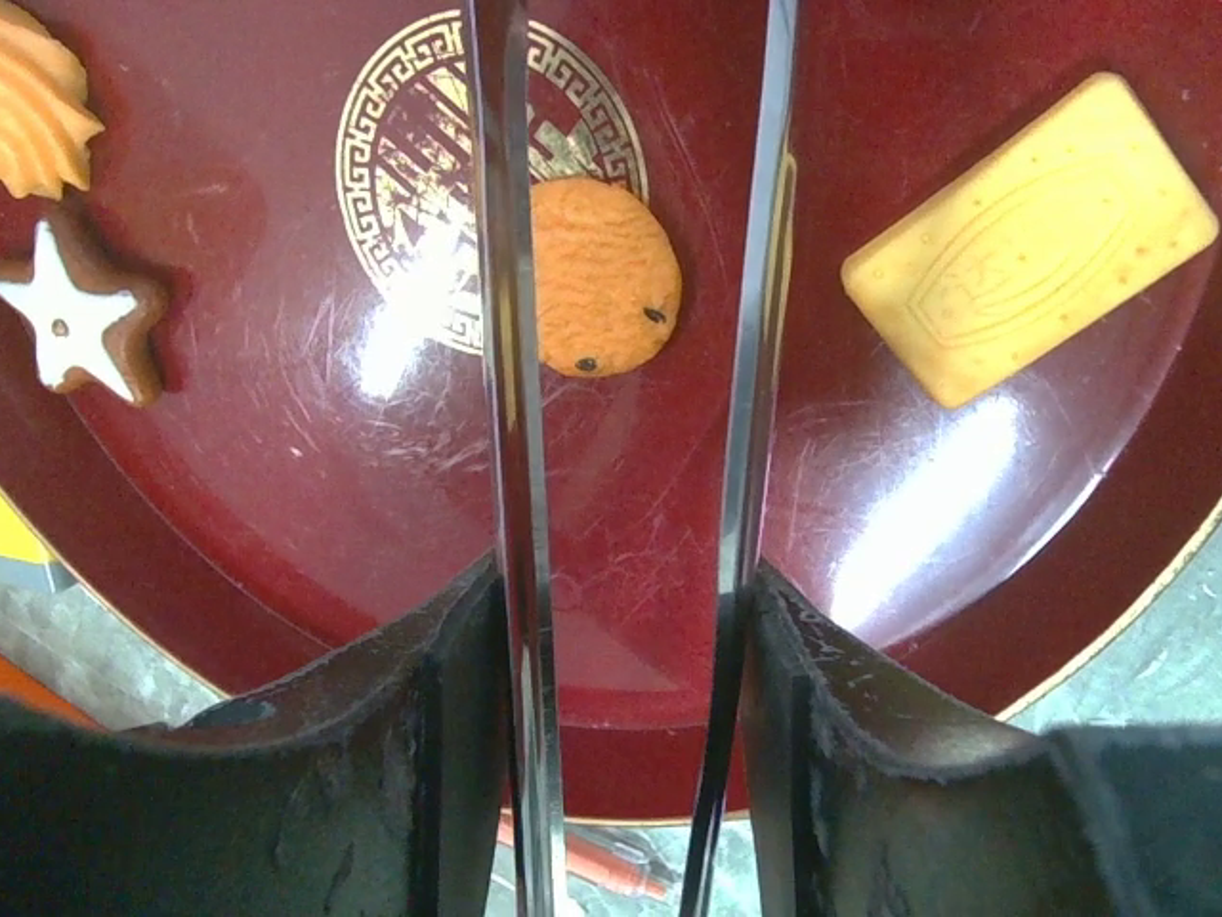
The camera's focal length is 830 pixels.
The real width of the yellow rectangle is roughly 3.5 cm.
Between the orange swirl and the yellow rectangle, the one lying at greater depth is the orange swirl.
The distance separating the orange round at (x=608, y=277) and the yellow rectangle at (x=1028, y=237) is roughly 7.9 cm.
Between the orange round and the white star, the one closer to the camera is the orange round.
